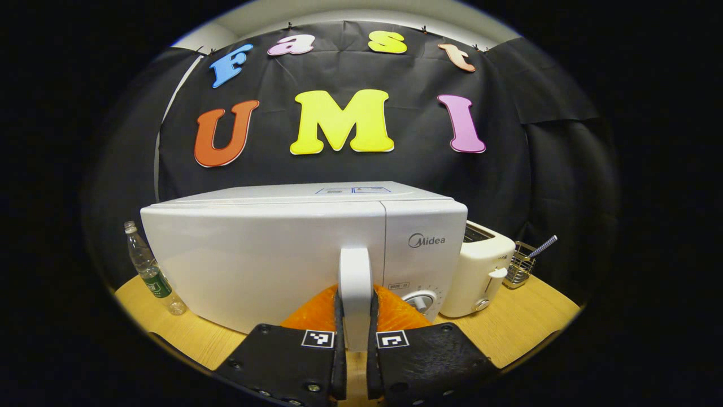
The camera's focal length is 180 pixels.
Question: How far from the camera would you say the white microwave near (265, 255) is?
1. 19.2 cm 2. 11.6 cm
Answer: 2.

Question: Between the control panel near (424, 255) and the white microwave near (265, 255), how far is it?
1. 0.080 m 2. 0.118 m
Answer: 2.

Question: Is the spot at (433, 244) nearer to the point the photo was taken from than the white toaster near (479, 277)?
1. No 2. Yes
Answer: 2.

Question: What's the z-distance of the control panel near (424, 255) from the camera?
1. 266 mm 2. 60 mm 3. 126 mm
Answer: 3.

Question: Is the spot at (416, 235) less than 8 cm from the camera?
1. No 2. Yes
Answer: 1.

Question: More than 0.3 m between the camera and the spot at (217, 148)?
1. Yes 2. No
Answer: 1.

